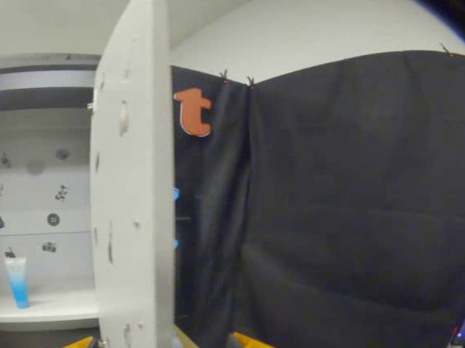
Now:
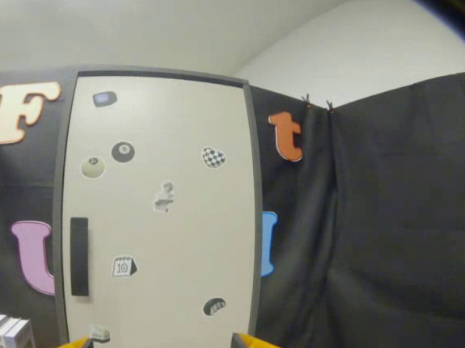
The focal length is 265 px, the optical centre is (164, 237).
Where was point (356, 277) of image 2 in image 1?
[269, 253]
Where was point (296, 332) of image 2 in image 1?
[212, 306]
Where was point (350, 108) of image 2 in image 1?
[271, 84]
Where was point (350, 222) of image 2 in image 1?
[263, 197]
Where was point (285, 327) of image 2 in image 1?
[197, 300]
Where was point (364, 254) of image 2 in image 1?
[277, 230]
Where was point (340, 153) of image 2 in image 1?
[256, 127]
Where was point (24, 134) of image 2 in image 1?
out of view
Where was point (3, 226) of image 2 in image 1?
out of view
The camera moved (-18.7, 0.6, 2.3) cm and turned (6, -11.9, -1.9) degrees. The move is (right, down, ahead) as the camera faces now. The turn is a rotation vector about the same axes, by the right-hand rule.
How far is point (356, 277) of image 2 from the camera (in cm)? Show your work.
Match in image 1: (269, 253)
Lens distortion: too large to triangulate
Depth by eye ≈ 98.4 cm
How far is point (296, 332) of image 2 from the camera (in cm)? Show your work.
Match in image 1: (212, 306)
Lens distortion: too large to triangulate
Depth by eye ≈ 113.5 cm
